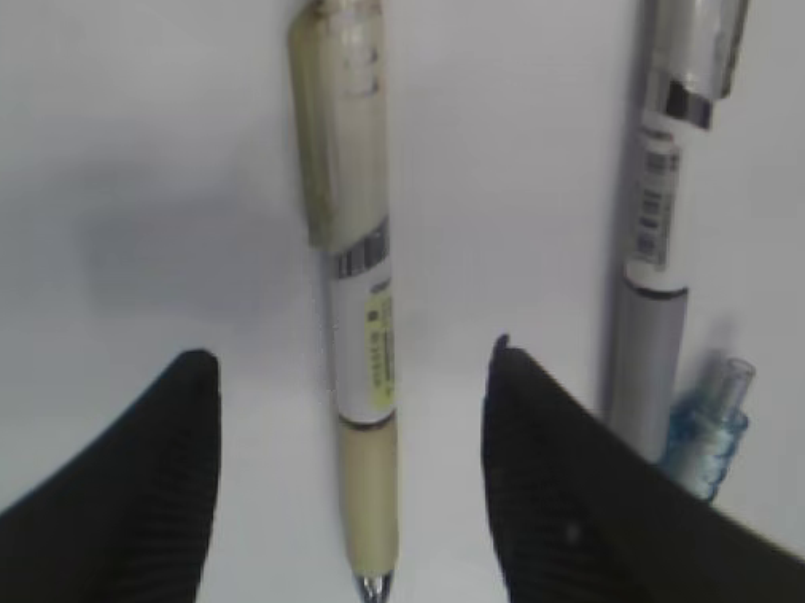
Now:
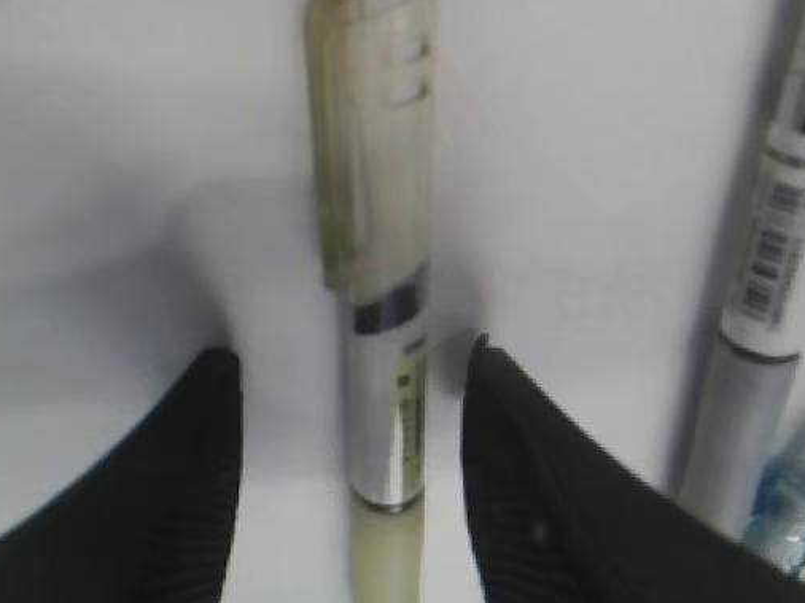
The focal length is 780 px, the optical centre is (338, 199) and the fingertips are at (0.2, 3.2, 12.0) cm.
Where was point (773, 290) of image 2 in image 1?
[656, 237]
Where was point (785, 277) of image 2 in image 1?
[663, 226]
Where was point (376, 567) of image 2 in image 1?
[359, 478]
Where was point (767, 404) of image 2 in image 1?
[666, 334]
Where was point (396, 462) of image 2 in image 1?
[370, 385]
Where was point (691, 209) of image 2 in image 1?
[589, 177]
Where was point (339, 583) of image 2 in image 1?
[328, 484]
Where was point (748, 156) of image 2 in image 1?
[629, 134]
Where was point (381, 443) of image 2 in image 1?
[356, 369]
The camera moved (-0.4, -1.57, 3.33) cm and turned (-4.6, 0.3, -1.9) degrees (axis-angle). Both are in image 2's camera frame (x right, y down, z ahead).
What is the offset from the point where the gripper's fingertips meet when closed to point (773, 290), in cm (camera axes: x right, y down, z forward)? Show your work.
In image 1: (656, 237)
Lens distortion: small
With the camera's turn undone = (656, 237) rotated by (4.6, -0.3, 1.9) degrees = (650, 185)
Disparity in x = 650 - 773 = -123 px
Pixels from centre = 650 - 338 = 312 px
Depth = (focal length * move right - pixels from centre * move ahead) / disparity = (780 * (-0.4) - 312 * 3.33) / (-123) = (-312 - 1038.96) / (-123) = -1350.96 / (-123) = 11.0 cm
Right of the camera = (x - centre x) * depth / focal length = (773 - 338) * 11.0 / 780 = 6.1 cm
Down from the camera = (y - centre y) * depth / focal length = (290 - 199) * 11.0 / 780 = 1.3 cm
From the fingertips = (right, down, depth) - fingertips = (6.1, 1.3, 11.0) - (0.2, 3.2, 12.0) = (5.9, -1.9, -1.0) cm
If I closed now, would that point be between the fingertips? no
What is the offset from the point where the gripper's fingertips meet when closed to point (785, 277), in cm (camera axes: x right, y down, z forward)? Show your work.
In image 1: (663, 226)
Lens distortion: small
With the camera's turn undone = (663, 226) rotated by (4.6, -0.3, 1.9) degrees = (658, 174)
Disparity in x = 658 - 785 = -127 px
Pixels from centre = 658 - 338 = 320 px
Depth = (focal length * move right - pixels from centre * move ahead) / disparity = (780 * (-0.4) - 320 * 3.33) / (-127) = (-312 - 1065.6) / (-127) = -1377.6 / (-127) = 10.8 cm
Right of the camera = (x - centre x) * depth / focal length = (785 - 338) * 10.8 / 780 = 6.2 cm
Down from the camera = (y - centre y) * depth / focal length = (277 - 199) * 10.8 / 780 = 1.1 cm
From the fingertips = (right, down, depth) - fingertips = (6.2, 1.1, 10.8) - (0.2, 3.2, 12.0) = (6.0, -2.1, -1.2) cm
If I closed now, would that point be between the fingertips? no
